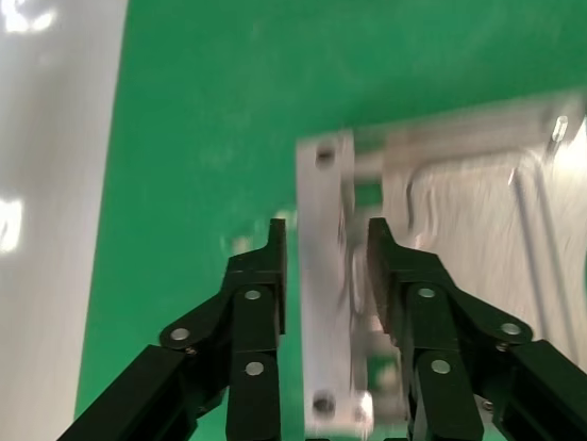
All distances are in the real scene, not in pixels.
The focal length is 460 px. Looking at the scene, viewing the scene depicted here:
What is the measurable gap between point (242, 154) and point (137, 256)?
2.81 inches

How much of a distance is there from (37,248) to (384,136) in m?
0.31

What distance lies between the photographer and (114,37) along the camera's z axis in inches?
16.67

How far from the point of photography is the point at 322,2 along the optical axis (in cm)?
23.5

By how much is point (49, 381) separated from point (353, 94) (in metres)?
0.30

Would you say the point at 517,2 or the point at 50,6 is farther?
the point at 50,6

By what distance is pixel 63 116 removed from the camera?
0.41m

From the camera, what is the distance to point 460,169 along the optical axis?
190mm

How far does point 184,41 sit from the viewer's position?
257mm

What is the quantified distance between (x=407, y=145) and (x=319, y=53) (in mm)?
67

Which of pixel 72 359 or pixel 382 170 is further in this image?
pixel 72 359

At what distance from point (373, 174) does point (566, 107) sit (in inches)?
3.16

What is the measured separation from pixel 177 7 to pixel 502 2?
0.568 ft

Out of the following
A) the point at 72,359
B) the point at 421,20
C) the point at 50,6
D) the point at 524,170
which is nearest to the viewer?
the point at 524,170

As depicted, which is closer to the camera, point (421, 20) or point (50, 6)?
point (421, 20)

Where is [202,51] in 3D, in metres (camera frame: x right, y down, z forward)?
(-0.049, -0.091, 0.251)

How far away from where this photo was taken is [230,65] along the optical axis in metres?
0.24

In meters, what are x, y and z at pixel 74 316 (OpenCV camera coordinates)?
(-0.166, 0.073, 0.351)

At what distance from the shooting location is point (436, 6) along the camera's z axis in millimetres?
215

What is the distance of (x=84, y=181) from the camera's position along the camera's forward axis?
1.254 ft

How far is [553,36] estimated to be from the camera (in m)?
0.19

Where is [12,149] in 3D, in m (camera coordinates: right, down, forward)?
(-0.258, -0.065, 0.425)

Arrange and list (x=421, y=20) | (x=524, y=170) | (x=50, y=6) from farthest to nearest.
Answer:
(x=50, y=6), (x=421, y=20), (x=524, y=170)
